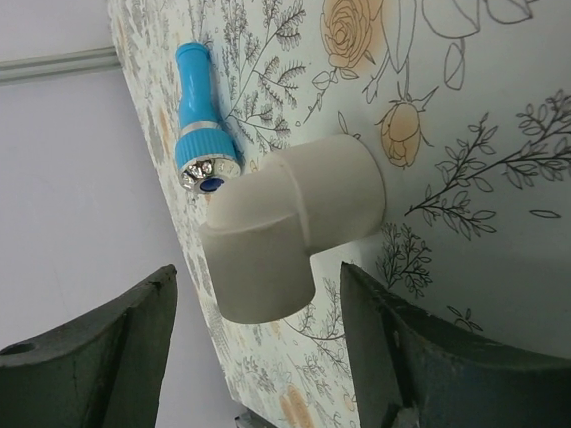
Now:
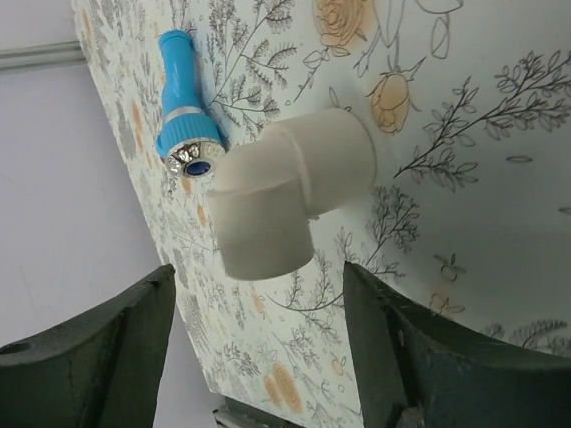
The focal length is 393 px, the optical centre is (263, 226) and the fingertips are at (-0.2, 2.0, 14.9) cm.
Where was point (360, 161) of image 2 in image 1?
[368, 194]
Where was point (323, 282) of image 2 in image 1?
[334, 313]
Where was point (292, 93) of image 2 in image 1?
[302, 114]
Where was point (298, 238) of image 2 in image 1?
[295, 280]
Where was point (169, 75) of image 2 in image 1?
[185, 88]
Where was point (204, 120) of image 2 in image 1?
[219, 135]
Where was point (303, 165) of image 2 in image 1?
[301, 201]
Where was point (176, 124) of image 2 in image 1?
[190, 139]
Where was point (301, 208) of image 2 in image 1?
[300, 247]
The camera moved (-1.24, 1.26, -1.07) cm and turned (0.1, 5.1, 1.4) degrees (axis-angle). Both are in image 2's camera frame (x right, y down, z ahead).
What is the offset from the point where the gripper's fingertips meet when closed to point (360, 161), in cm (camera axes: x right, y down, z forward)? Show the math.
Same point in image 1: (368, 194)
Lens distortion: small
Corrected for the turn = (368, 194) rotated by (-0.1, -5.1, -1.4) degrees = (331, 193)
Parallax in y = 193 - 161 = 32 px
Pixels from centre = 193 - 226 = -33 px
Depth = (focal length × move down - pixels from centre × move ahead) / parallax = (393 × 1.26 - (-33) × (-1.07)) / 32 = (495.18 - 35.31) / 32 = 459.87 / 32 = 14.4 cm
Right of the camera = (x - centre x) × depth / focal length = (360 - 263) × 14.4 / 393 = 3.6 cm
Down from the camera = (y - centre y) × depth / focal length = (161 - 226) × 14.4 / 393 = -2.4 cm
Offset = (right, down, depth) - fingertips = (3.6, -2.4, 14.4) - (-0.2, 2.0, 14.9) = (3.8, -4.4, -0.5) cm
Is that point where the fingertips would close? no
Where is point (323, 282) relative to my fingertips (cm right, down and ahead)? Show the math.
Same point in image 1: (334, 313)
Lens distortion: small
Corrected for the turn = (334, 313) rotated by (-0.1, -5.1, -1.4) degrees = (300, 311)
Parallax in y = 311 - 282 = 29 px
Pixels from centre = 311 - 226 = 85 px
Depth = (focal length × move down - pixels from centre × move ahead) / parallax = (393 × 1.26 - 85 × (-1.07)) / 29 = (495.18 - (-90.95)) / 29 = 586.13 / 29 = 20.2 cm
Right of the camera = (x - centre x) × depth / focal length = (323 - 263) × 20.2 / 393 = 3.1 cm
Down from the camera = (y - centre y) × depth / focal length = (282 - 226) × 20.2 / 393 = 2.9 cm
Offset = (right, down, depth) - fingertips = (3.1, 2.9, 20.2) - (-0.2, 2.0, 14.9) = (3.3, 0.9, 5.3) cm
Is that point where the fingertips would close? no
